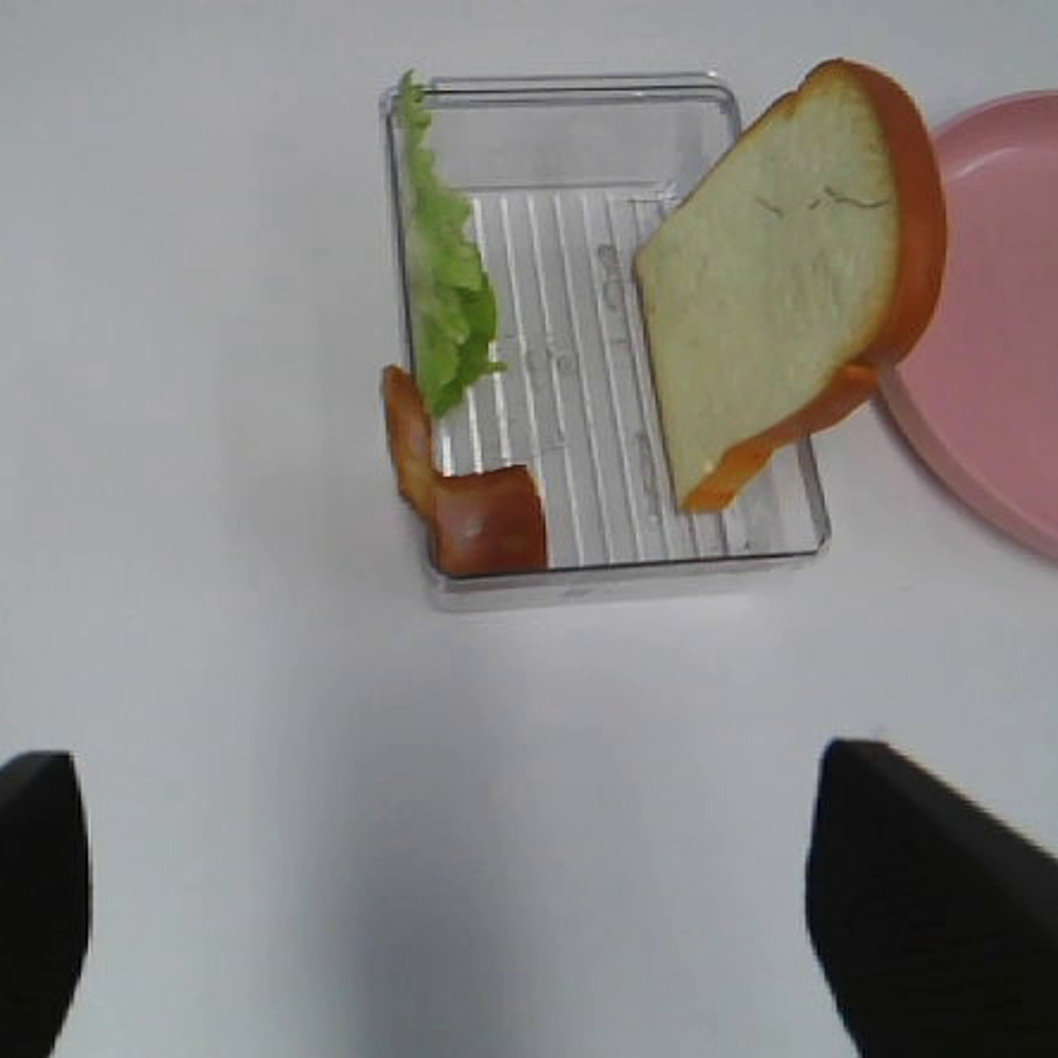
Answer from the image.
the bread slice near (792,279) real width (inches): 5.3
the plate near (1052,394) depth (inches): 18.3
